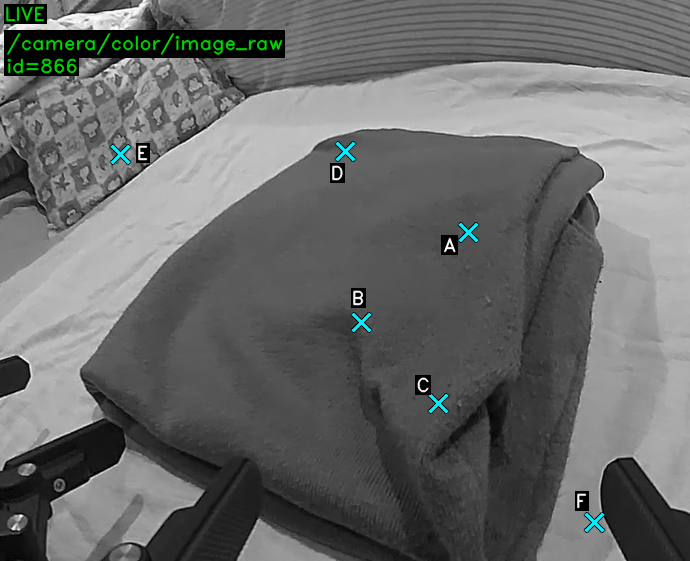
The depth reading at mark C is 4.4in.
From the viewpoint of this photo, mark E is 21.2in away.
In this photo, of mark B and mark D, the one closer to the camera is mark B.
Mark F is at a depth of 4.5in.
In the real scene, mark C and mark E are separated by 22.6in, point to point.
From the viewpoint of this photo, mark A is 6.7in away.
